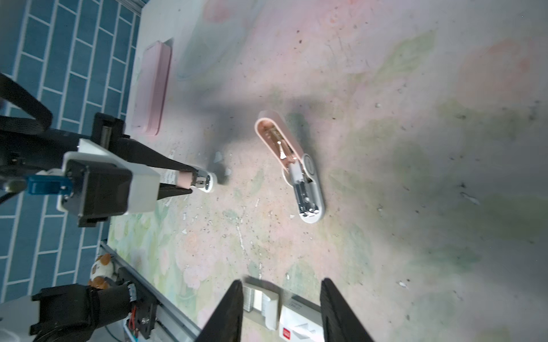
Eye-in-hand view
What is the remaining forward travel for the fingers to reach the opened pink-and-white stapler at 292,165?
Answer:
12.7 cm.
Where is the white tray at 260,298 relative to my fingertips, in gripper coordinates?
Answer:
1.9 cm left, 13.5 cm down, 8.3 cm forward.
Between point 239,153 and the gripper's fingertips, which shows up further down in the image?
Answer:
The gripper's fingertips.
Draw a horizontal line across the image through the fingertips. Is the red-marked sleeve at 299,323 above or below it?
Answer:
Below.
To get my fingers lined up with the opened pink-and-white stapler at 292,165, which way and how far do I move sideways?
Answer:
1.7 cm right.
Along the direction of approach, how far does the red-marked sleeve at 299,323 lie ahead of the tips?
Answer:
4.6 cm.
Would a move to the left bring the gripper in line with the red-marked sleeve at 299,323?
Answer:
No.
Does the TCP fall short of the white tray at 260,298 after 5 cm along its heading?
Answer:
Yes.
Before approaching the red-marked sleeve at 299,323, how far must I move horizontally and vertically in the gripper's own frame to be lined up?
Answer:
2.1 cm right, 11.3 cm down.
